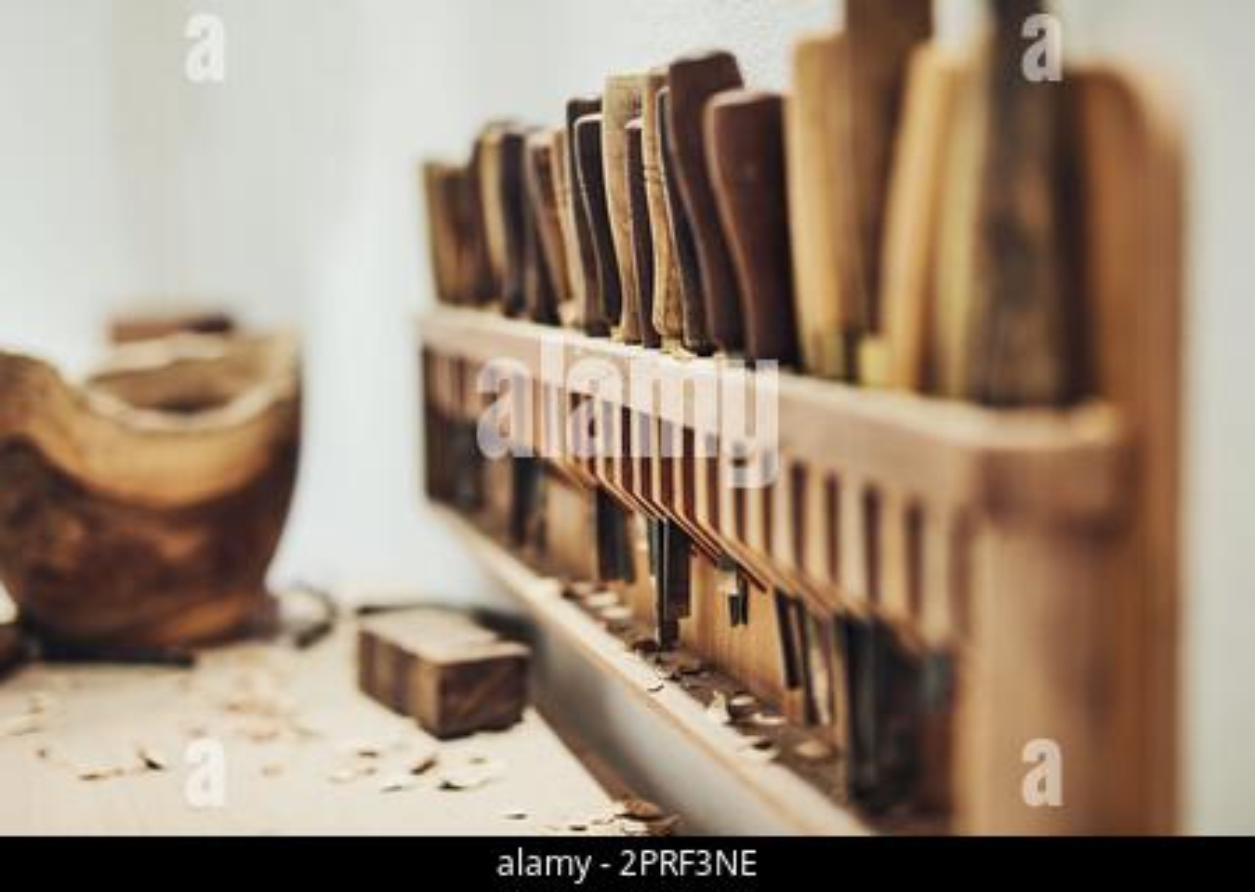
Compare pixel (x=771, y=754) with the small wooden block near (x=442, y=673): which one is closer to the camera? pixel (x=771, y=754)
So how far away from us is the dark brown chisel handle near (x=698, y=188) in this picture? 1018 mm
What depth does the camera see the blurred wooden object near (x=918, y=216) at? 874 mm
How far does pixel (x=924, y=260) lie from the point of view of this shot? 877 mm
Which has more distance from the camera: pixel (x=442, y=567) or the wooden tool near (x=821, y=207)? pixel (x=442, y=567)
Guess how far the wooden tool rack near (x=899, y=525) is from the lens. 902 mm
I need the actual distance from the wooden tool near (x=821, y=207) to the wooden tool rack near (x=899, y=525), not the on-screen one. 124 mm
